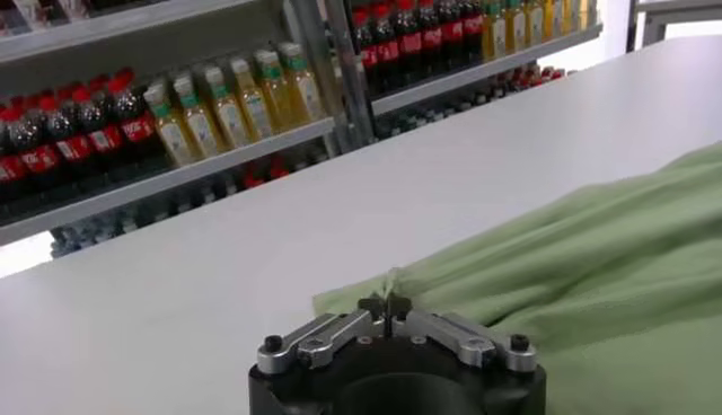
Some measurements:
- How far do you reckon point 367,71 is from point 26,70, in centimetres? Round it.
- 95 centimetres
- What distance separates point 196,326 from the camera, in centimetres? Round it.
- 28 centimetres
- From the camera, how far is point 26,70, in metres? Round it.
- 1.03 metres
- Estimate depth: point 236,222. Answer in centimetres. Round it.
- 42 centimetres
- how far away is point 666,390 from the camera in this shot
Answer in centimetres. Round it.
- 18 centimetres
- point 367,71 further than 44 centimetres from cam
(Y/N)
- Y
